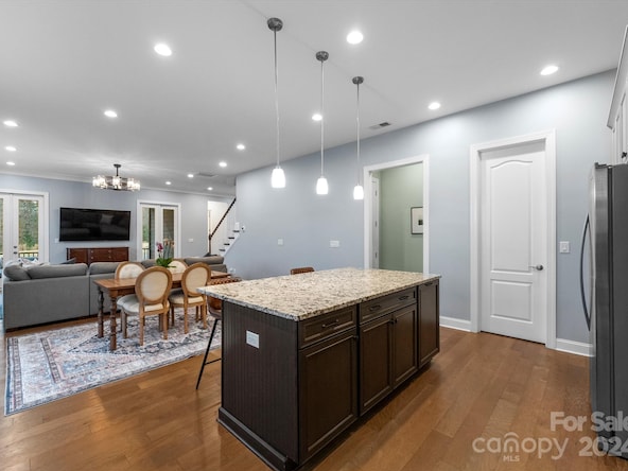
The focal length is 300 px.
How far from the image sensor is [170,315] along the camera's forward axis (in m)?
4.55

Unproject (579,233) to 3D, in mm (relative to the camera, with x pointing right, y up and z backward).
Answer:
(2770, 15, -3089)

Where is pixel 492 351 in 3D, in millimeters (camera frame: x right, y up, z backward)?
(1946, -1265, -3241)

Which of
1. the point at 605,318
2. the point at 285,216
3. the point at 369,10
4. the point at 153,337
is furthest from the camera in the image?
the point at 285,216

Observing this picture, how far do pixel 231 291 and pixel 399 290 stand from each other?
1.27 metres

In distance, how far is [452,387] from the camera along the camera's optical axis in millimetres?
2525

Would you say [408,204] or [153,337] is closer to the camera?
[153,337]

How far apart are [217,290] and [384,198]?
4288 mm

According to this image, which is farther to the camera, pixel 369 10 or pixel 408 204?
pixel 408 204

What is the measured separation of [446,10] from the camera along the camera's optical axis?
2.19 metres

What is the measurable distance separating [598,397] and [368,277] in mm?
1735

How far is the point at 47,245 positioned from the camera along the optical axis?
25.9ft

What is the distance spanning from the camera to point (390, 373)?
2.28 meters

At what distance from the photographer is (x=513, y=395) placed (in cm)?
238

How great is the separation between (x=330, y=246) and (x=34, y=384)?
13.6ft

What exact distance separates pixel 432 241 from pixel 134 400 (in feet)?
12.4

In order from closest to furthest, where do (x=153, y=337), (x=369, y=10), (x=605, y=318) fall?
(x=605, y=318), (x=369, y=10), (x=153, y=337)

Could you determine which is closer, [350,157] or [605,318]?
[605,318]

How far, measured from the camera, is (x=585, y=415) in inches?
82.8

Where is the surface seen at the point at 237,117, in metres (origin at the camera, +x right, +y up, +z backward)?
(-1.07, 1.64, -4.23)

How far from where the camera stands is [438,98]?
141 inches

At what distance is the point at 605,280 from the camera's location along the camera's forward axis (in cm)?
173

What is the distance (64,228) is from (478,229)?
31.8 feet
